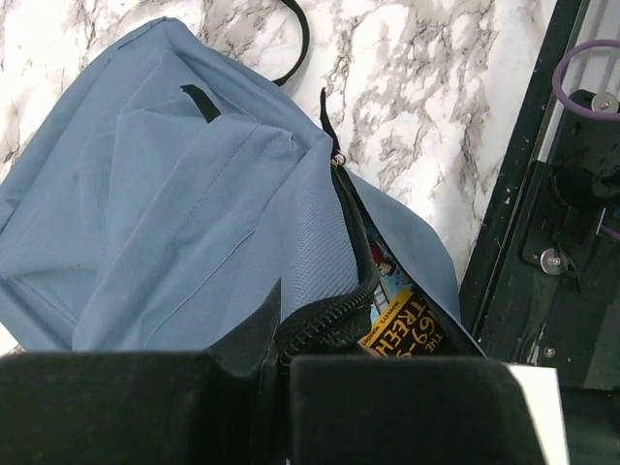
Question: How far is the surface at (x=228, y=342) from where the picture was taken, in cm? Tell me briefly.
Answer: The estimated depth of the surface at (x=228, y=342) from the camera is 8.3 centimetres.

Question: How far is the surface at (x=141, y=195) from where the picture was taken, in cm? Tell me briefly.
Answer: The estimated depth of the surface at (x=141, y=195) from the camera is 33.9 centimetres.

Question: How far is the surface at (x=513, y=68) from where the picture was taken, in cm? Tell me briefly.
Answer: The estimated depth of the surface at (x=513, y=68) from the camera is 41.8 centimetres.

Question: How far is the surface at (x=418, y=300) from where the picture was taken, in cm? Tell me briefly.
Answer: The estimated depth of the surface at (x=418, y=300) from the camera is 35.1 centimetres.

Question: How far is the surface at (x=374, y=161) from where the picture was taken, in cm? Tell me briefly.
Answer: The estimated depth of the surface at (x=374, y=161) from the camera is 41.0 centimetres.

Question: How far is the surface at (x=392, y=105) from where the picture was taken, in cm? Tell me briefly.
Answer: The estimated depth of the surface at (x=392, y=105) from the camera is 41.3 centimetres.

